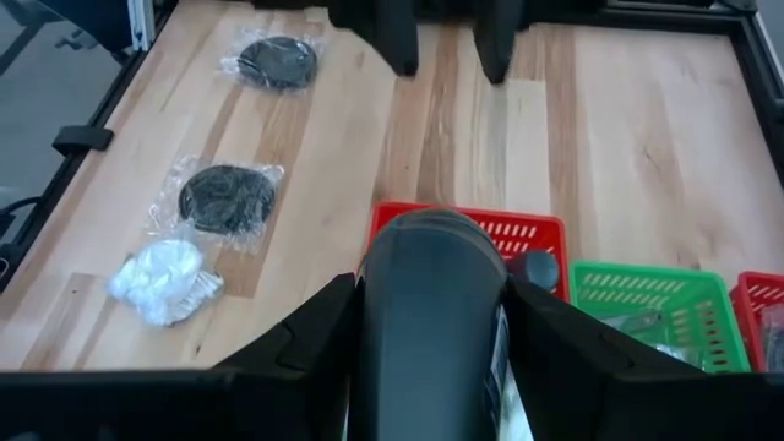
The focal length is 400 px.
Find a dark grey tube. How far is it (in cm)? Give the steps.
Pixel: (428, 265)
Edges: (361, 322), (508, 333)
Size in pixels = sqrt((508 - 361)^2 + (333 - 322)^2) = 147 px
Actual size: about 3.3 cm
Depth = focal length * actual size / size in pixels = 400 * 3.3 / 147 = 9.0 cm
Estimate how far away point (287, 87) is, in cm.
46.6
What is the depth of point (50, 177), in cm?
42.0
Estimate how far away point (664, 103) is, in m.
0.442
